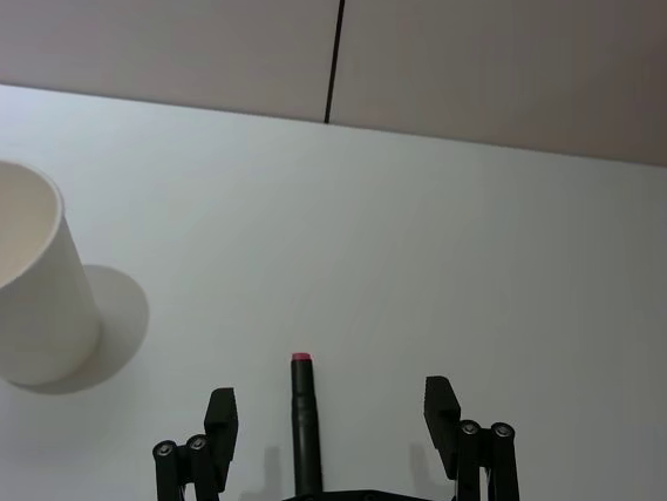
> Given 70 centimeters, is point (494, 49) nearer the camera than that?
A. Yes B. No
A.
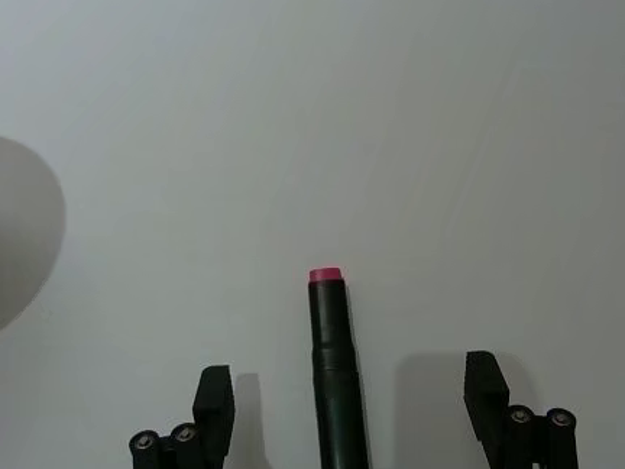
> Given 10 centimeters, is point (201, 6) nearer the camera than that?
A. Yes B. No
B.
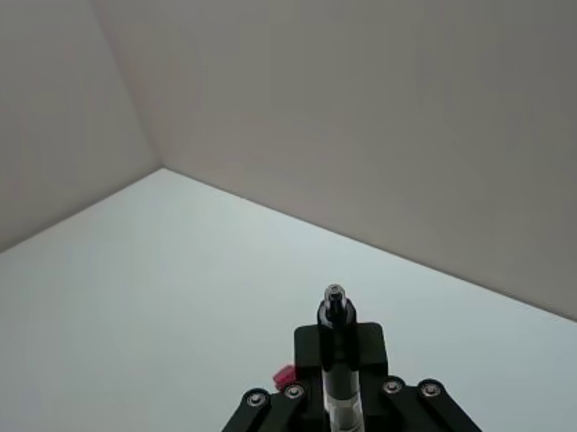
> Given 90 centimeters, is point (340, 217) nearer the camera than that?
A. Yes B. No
A.
